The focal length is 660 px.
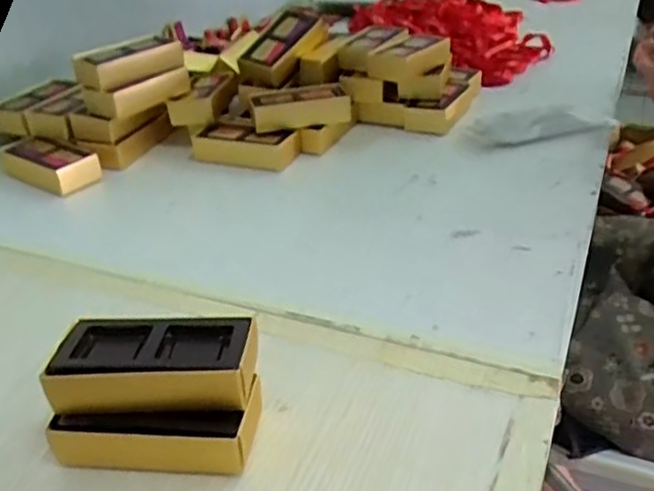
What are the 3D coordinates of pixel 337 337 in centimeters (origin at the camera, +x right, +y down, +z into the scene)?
(0.8, 6.9, 49.4)

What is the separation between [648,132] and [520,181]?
3.279 feet

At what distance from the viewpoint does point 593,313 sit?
0.797 m

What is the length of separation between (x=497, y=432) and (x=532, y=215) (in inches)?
11.01

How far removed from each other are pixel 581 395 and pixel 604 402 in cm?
2.5

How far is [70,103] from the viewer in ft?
2.562

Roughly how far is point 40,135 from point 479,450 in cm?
63.9

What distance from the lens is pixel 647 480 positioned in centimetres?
74.2

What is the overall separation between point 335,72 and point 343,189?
21.6 centimetres

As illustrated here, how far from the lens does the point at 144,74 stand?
29.78 inches

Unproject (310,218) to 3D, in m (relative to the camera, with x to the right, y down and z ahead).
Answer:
(-0.018, -0.029, 0.714)

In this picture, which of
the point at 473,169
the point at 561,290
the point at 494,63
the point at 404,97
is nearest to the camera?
the point at 561,290

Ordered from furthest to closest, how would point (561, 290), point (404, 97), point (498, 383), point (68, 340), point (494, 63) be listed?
point (494, 63) > point (404, 97) > point (561, 290) > point (498, 383) > point (68, 340)

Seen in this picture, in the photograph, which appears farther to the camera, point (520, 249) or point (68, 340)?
point (520, 249)

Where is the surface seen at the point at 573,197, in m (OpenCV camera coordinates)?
(0.248, -0.049, 0.665)

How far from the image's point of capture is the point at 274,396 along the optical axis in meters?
0.442

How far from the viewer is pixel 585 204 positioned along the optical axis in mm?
650

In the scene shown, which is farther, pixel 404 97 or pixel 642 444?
pixel 404 97

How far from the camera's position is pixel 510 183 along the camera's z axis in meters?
0.691

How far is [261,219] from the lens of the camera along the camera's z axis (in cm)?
72.8

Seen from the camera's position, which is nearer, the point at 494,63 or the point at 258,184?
the point at 258,184

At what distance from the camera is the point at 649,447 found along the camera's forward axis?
746 millimetres

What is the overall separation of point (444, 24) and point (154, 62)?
0.536 metres
